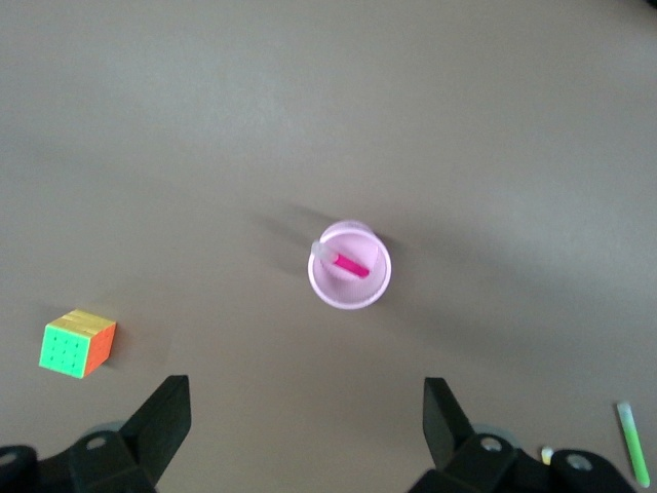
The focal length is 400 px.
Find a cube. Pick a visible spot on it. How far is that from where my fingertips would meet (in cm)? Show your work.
Where the fingertips would meet: at (306, 401), depth ≈ 16.4 cm
Cube: at (78, 339), depth ≈ 49.9 cm
Forward = object depth - fingertip depth = 49.9 - 16.4 = 33.5 cm
Right of the fingertips ≈ -30.9 cm
Down from the fingertips ≈ 5.0 cm
Total distance = √(forward² + right² + down²) = √(33.5² + (-30.9)² + 5.0²) = 45.8 cm
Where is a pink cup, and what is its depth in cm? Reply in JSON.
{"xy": [345, 292], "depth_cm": 48.3}
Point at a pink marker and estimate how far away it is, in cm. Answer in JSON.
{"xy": [322, 251], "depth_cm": 41.6}
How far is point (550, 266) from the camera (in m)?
0.518
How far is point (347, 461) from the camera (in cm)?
58.8
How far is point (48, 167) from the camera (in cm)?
51.4
